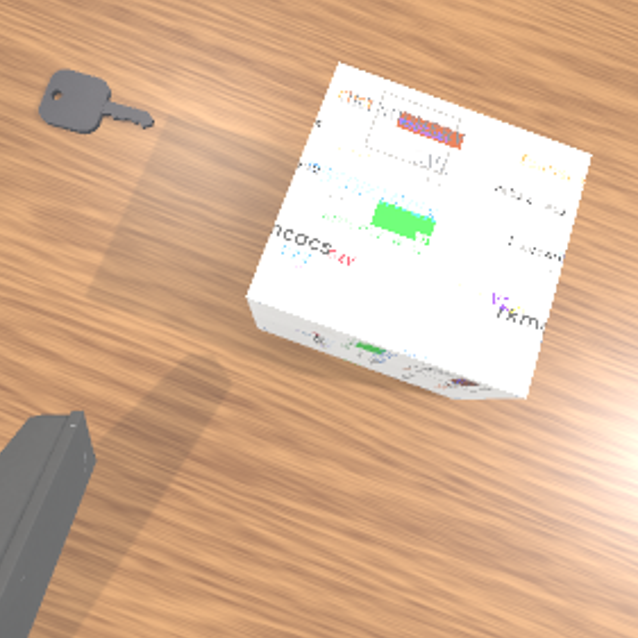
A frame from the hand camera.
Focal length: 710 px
[request] Give me the range from the camera to the key at [85, 103]. I need it in inches. Roughly is fine.
[reply] It's 10 inches away.
[request] Give me the range from the camera to the box at [421, 239]. I need it in inches. Roughly is fine.
[reply] It's 7 inches away.
[request] Give me the range from the camera to pixel [330, 250]. I need it in inches. Roughly is fine.
[reply] It's 7 inches away.
[request] Give me the range from the camera to pixel [330, 630]. I need it in inches. Roughly is fine.
[reply] It's 10 inches away.
[request] Give me the range from the camera to pixel [287, 266]. I need it in inches. Roughly is fine.
[reply] It's 7 inches away.
